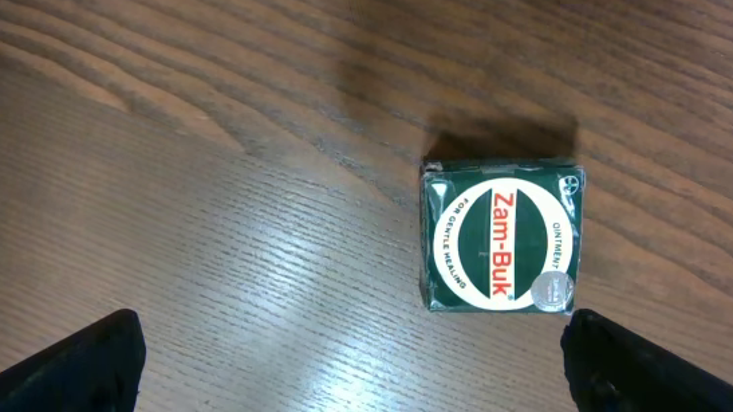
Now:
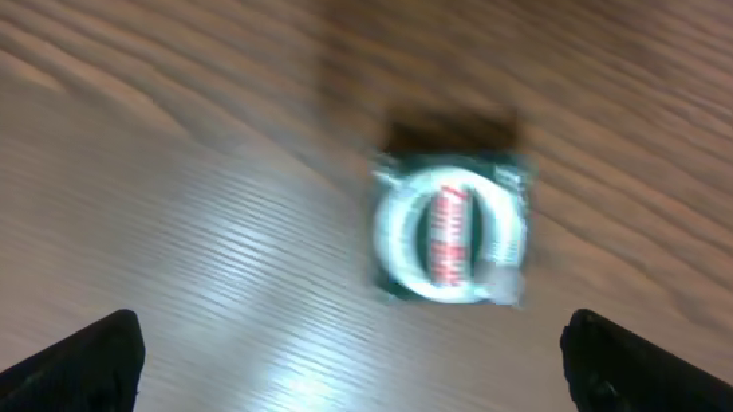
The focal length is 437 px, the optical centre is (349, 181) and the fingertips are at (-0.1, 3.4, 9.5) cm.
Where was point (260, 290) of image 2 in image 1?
[308, 298]
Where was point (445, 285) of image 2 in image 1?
[491, 292]
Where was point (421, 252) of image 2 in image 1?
[466, 259]
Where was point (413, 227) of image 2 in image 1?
[457, 234]
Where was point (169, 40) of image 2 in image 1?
[224, 58]
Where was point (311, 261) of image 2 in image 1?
[357, 268]
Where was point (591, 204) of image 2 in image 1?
[650, 210]
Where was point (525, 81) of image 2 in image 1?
[577, 85]
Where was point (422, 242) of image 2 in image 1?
[467, 249]
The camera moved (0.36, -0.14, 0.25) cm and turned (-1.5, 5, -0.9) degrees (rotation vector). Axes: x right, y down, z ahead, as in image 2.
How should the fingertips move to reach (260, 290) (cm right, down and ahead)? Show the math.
In image 1: (308, 298)
Lens distortion: small
With the camera's turn undone = (308, 298) rotated by (1.5, -5, 0.9) degrees = (268, 286)
Disparity in x = 268 - 260 = 8 px, too small to triangulate
Depth by eye: about 21.4 cm
Right of the camera = (x - centre x) * depth / focal length = (260 - 349) * 21.4 / 437 = -4.4 cm
Down from the camera = (y - centre y) * depth / focal length = (290 - 181) * 21.4 / 437 = 5.3 cm
From the fingertips = (right, down, depth) - fingertips = (-4.4, 5.3, 21.4) - (-0.1, 3.4, 9.5) = (-4.3, 1.9, 11.9) cm
Is that point where the fingertips would close? no
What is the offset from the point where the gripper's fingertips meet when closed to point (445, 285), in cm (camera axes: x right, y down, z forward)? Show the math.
In image 1: (491, 292)
Lens distortion: small
With the camera's turn undone = (491, 292) rotated by (1.5, -5, 0.9) degrees = (448, 279)
Disparity in y = 279 - 285 = -6 px, too small to triangulate
Depth by eye: about 18.3 cm
Right of the camera = (x - centre x) * depth / focal length = (445 - 349) * 18.3 / 437 = 4.0 cm
Down from the camera = (y - centre y) * depth / focal length = (285 - 181) * 18.3 / 437 = 4.4 cm
From the fingertips = (right, down, depth) - fingertips = (4.0, 4.4, 18.3) - (-0.1, 3.4, 9.5) = (4.1, 1.0, 8.8) cm
Is that point where the fingertips would close? no
